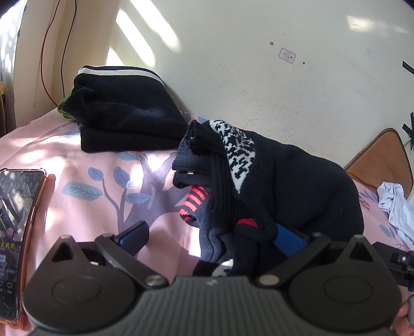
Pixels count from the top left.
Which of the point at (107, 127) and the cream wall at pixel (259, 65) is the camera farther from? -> cream wall at pixel (259, 65)
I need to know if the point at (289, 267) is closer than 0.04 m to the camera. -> No
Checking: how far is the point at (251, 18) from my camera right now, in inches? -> 11.2
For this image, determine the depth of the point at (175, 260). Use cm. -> 14.8
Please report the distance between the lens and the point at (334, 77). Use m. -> 0.328
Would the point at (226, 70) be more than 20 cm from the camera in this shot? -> Yes
